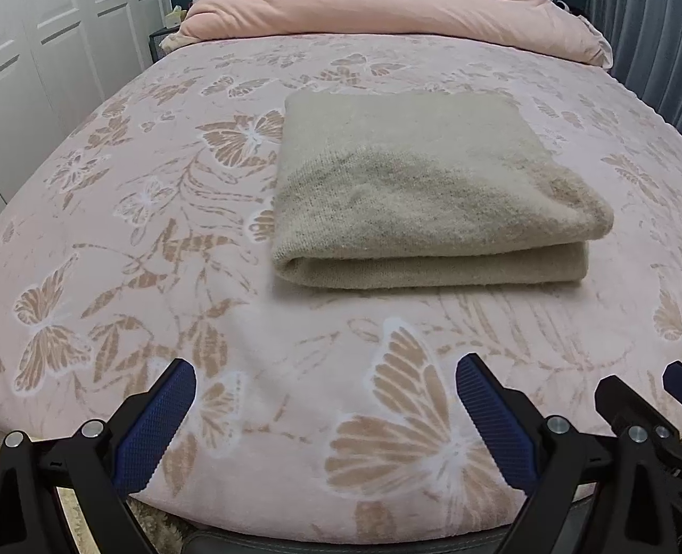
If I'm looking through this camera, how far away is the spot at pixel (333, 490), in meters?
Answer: I'd estimate 0.151 m.
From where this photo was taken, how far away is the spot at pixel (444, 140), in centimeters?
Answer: Roughly 22.8 cm from the viewpoint.
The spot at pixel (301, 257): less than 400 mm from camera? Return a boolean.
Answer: True
